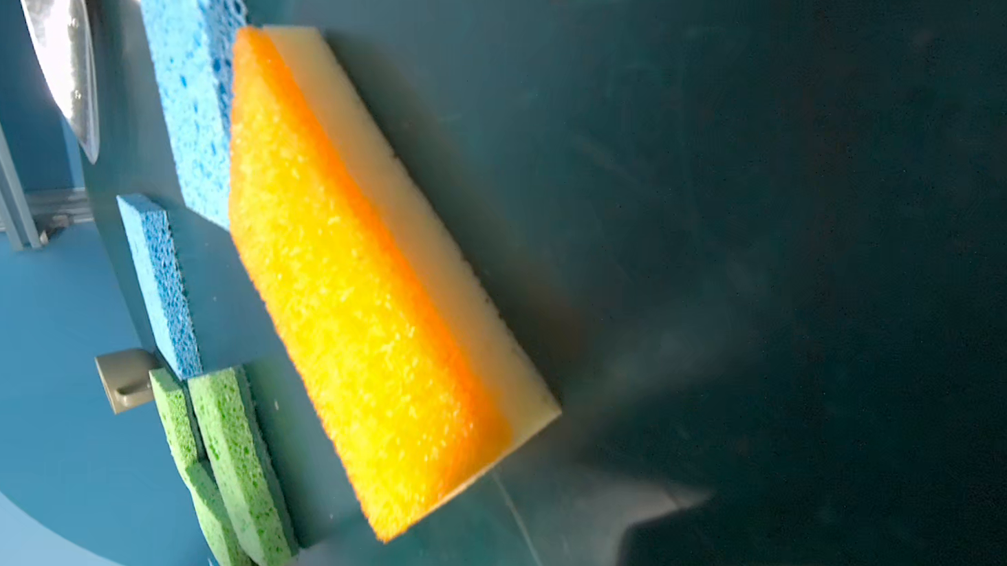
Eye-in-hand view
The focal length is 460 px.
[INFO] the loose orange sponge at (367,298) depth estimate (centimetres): 10.0
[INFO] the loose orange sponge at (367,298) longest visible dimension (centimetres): 11.1
